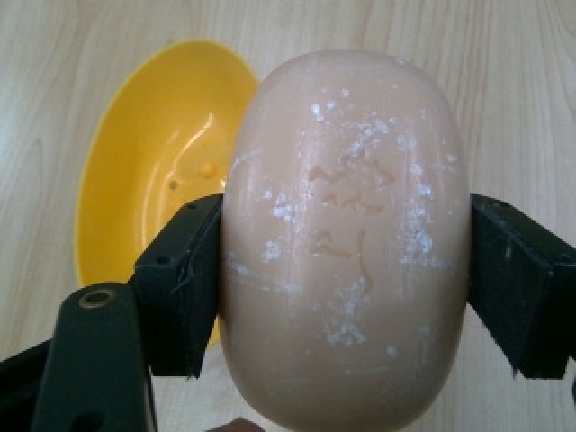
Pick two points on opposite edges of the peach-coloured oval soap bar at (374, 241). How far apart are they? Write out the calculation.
True size ≈ 5.3 cm
Endpoints: (222, 238), (468, 243)
Size in pixels = √((468 - 222)² + (243 - 238)²) = 246 px
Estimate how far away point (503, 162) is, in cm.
19.8
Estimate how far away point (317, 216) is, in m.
0.07
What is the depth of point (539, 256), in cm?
6.8
